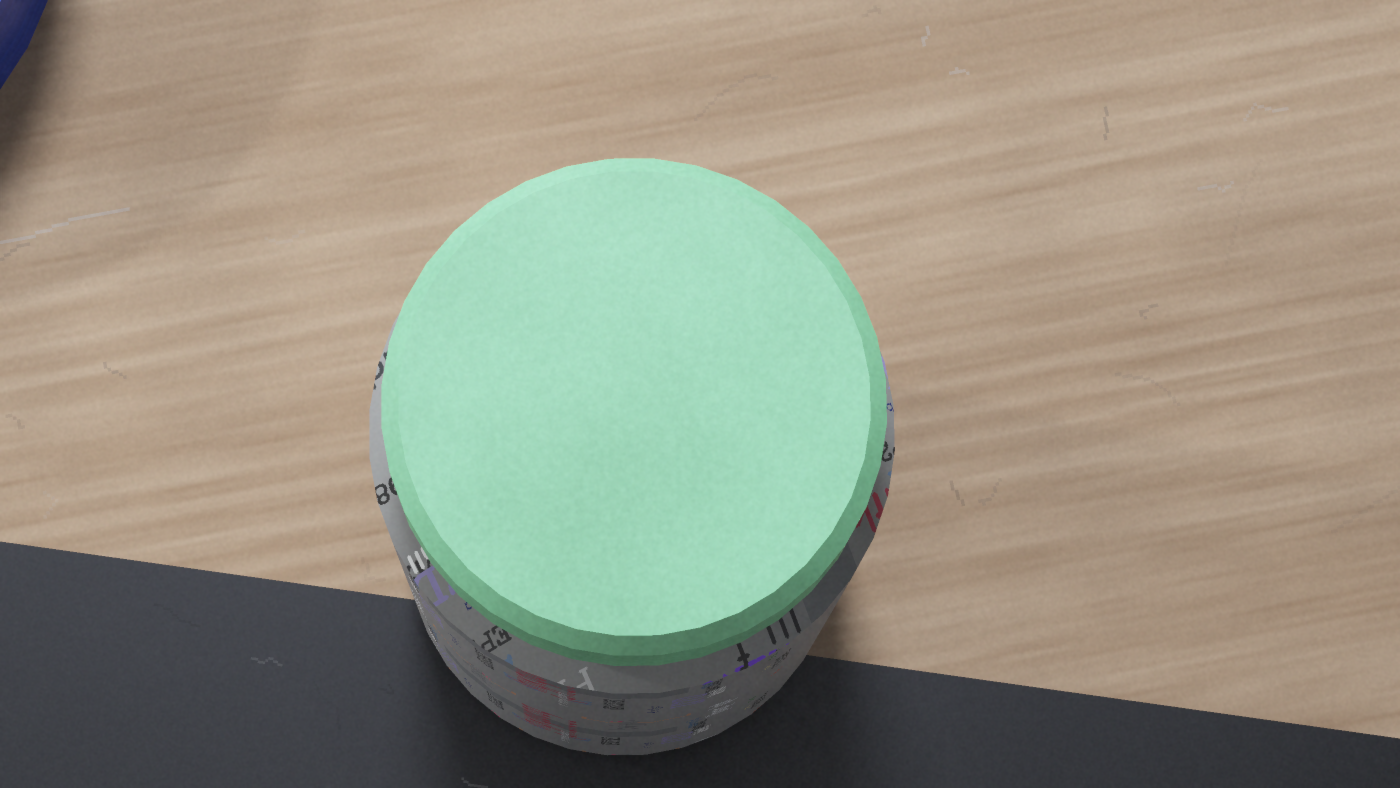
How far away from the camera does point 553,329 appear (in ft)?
1.280

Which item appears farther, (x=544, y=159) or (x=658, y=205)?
(x=544, y=159)

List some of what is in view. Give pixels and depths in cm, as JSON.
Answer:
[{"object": "jar", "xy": [630, 451], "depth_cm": 38.8}]

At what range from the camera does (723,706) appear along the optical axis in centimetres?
44.7

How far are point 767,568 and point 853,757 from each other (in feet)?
0.390

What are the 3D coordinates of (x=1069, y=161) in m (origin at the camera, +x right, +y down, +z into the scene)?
(0.055, -0.034, 0.517)

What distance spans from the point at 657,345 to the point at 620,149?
129mm

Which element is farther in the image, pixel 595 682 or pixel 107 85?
pixel 107 85

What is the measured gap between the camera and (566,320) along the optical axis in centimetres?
39.0

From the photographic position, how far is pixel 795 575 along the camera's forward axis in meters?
0.386

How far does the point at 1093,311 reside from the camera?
51.3cm

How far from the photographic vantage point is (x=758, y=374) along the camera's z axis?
39.0 centimetres

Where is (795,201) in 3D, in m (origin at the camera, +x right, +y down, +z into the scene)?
(0.014, -0.028, 0.514)

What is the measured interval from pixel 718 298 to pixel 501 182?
0.128 meters

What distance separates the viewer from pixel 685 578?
0.386 meters

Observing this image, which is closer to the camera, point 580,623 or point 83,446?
point 580,623

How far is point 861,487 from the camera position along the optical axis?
15.31 inches
